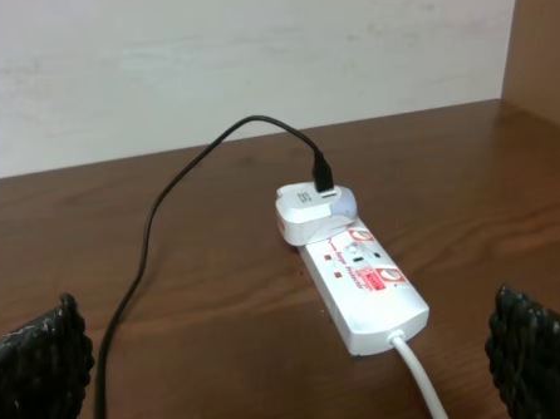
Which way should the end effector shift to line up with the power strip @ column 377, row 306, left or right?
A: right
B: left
A: right

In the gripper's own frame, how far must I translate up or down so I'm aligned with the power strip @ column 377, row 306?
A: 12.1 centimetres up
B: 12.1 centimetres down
B: 12.1 centimetres down

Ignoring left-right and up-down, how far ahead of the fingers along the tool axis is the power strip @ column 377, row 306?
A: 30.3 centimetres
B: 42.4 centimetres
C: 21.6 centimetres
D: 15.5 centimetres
D: 15.5 centimetres

